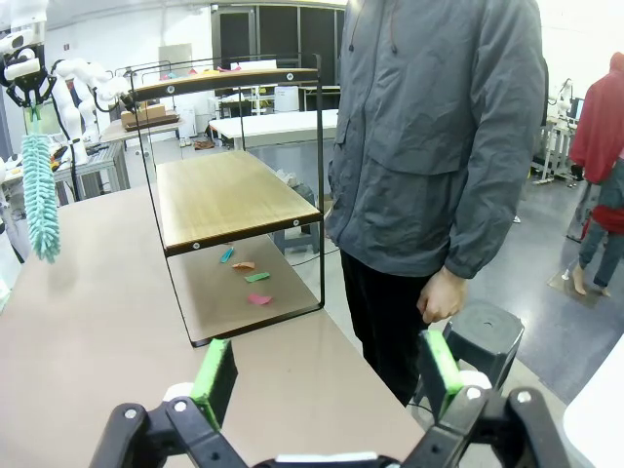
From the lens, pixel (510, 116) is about 39.8 cm away.
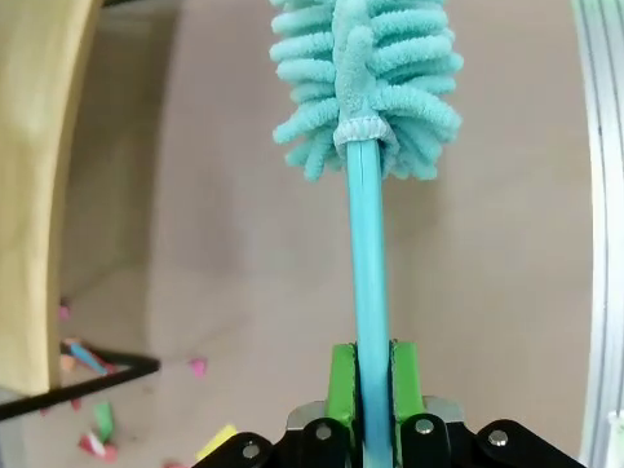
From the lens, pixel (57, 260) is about 28.6 cm away.
